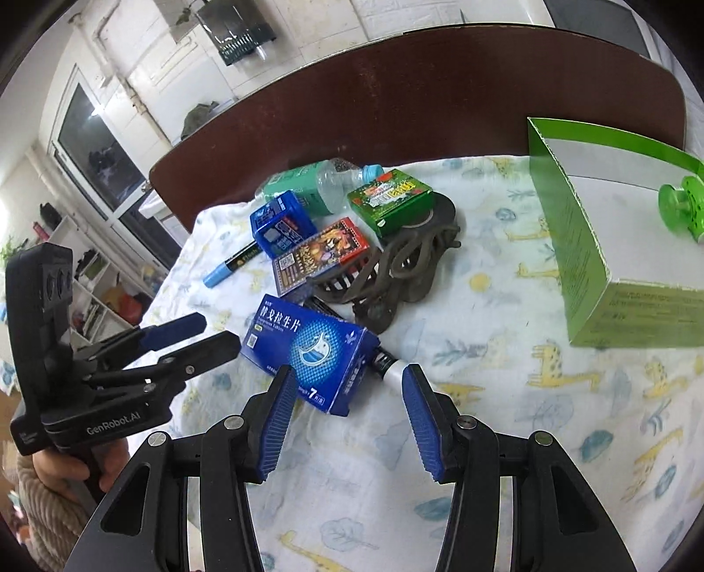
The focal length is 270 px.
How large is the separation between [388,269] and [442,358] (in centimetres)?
6.6

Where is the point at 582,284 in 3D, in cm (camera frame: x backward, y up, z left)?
(-10.9, 0.9, -12.8)

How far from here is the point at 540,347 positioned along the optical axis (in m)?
0.135

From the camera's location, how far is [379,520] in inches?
4.43

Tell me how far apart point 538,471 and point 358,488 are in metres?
0.109

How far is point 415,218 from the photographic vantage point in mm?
214

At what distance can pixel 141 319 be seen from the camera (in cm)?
171.0

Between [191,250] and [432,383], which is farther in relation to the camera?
[191,250]

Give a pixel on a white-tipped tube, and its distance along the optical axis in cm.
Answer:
[392,368], 15.0 cm

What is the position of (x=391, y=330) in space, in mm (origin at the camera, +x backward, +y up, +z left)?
(-183, -20, -28)

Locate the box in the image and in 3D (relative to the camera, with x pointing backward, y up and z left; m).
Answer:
(310, 350), at (-0.164, -0.031, 0.024)

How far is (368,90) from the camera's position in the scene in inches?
8.21

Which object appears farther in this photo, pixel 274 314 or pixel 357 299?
pixel 274 314

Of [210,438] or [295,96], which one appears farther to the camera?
[295,96]

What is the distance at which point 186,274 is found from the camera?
1.196 ft

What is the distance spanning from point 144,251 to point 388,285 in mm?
2188

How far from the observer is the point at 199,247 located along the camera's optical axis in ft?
1.330

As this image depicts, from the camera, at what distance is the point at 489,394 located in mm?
134

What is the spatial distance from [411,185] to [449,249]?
0.063 meters
